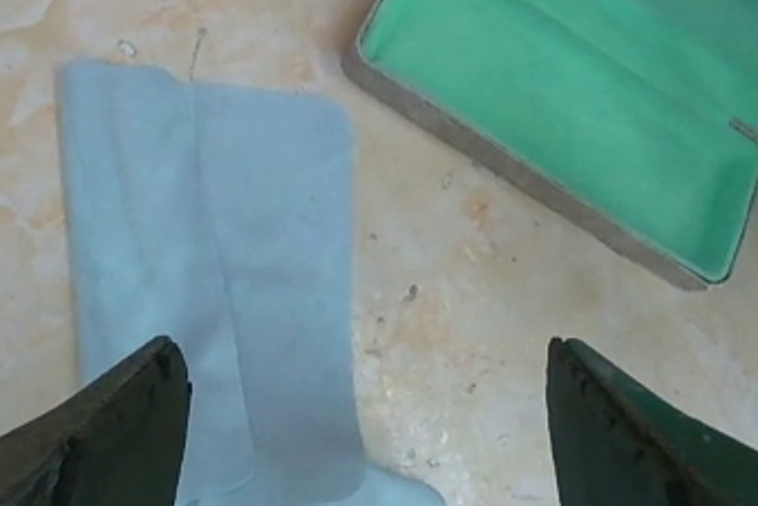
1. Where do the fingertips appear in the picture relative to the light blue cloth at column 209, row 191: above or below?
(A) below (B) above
(A) below
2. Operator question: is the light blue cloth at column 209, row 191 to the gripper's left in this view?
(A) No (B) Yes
(B) Yes
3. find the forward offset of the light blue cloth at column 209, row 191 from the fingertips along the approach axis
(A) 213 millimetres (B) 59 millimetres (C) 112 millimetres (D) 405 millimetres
(C) 112 millimetres
